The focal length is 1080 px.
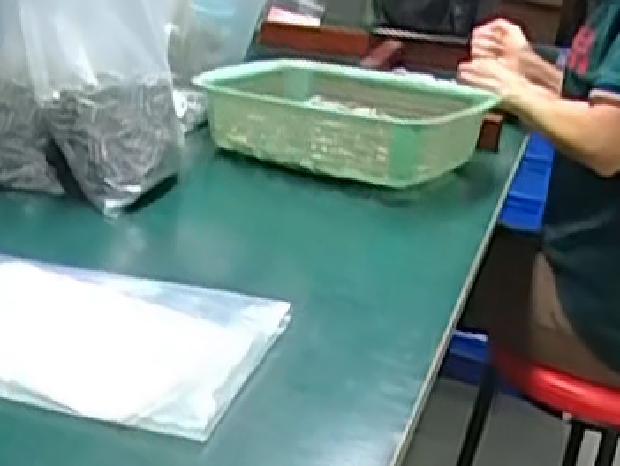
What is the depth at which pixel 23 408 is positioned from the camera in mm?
598

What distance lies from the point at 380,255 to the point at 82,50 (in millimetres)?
333

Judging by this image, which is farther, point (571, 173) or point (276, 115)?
point (571, 173)

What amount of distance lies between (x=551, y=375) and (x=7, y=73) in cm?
82.1

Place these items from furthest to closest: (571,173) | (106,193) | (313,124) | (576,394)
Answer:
(571,173), (576,394), (313,124), (106,193)

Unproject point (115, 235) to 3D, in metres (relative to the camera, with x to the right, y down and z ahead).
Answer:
(-0.174, 0.002, 0.957)

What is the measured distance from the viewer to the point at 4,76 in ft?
3.15

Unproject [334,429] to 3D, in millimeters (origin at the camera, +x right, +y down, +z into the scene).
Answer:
(14, 114, 623)

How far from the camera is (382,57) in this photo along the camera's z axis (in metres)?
1.64

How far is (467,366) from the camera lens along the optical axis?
7.767 ft

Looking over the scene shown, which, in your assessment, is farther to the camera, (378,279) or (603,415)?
(603,415)

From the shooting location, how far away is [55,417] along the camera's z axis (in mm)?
592

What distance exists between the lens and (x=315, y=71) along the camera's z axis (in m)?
1.22

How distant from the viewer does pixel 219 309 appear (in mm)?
751

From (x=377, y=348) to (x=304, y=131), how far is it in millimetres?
372

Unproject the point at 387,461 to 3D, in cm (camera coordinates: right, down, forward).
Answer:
(4.2, 12.5, 59.2)

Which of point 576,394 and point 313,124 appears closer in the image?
point 313,124

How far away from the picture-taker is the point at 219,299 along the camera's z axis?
2.483 ft

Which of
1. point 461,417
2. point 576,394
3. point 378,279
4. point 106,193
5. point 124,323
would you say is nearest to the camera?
point 124,323

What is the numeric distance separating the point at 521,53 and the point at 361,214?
20.88 inches

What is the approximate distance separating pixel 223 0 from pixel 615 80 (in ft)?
1.47

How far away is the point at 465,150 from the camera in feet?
3.87

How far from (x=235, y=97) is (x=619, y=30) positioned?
418 millimetres
